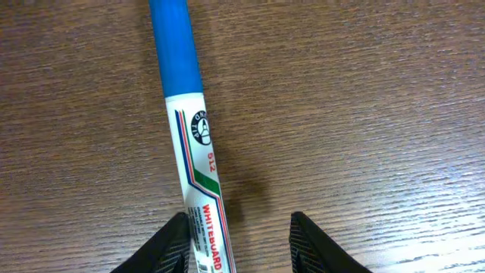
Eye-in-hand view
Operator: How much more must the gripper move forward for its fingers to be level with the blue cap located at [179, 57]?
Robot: 2.4 centimeters in the pointing direction.
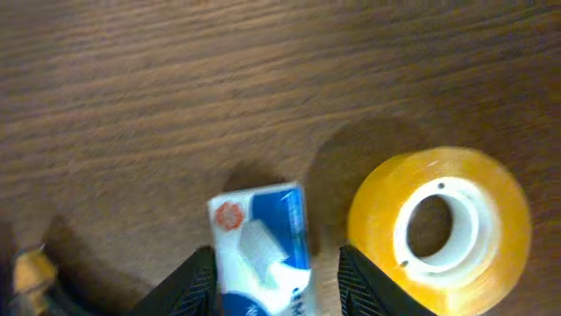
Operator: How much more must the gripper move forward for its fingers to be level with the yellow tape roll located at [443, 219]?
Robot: 1.9 centimeters in the pointing direction.
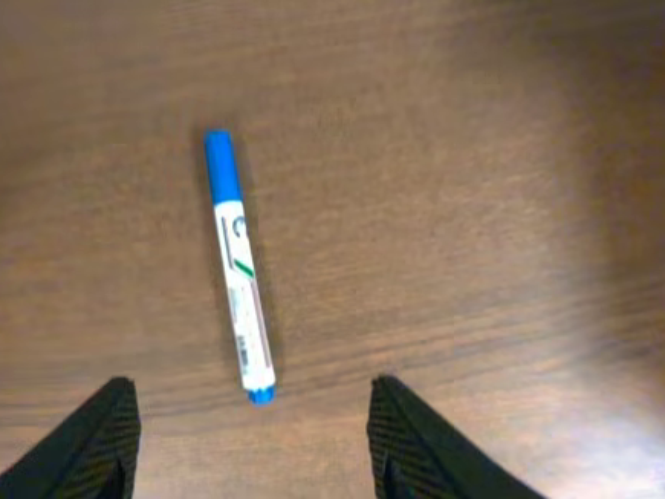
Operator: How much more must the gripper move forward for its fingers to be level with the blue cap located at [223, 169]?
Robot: 17.5 centimeters in the pointing direction.
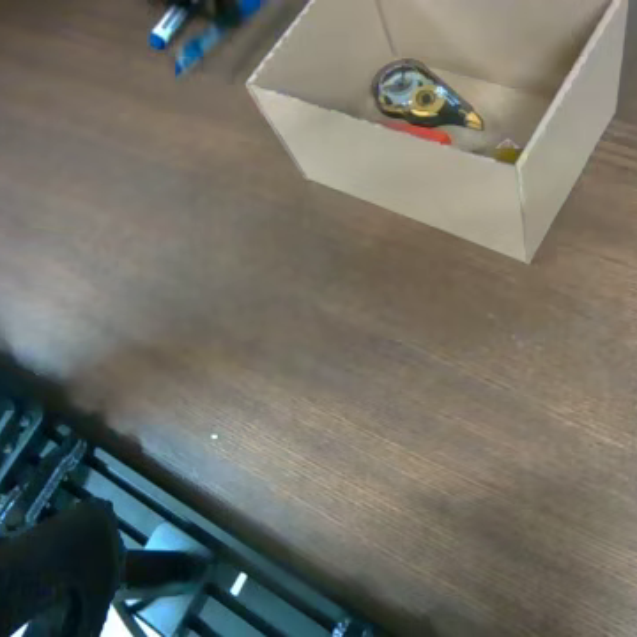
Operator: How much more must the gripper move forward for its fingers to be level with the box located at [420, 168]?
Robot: 27.1 centimeters in the pointing direction.
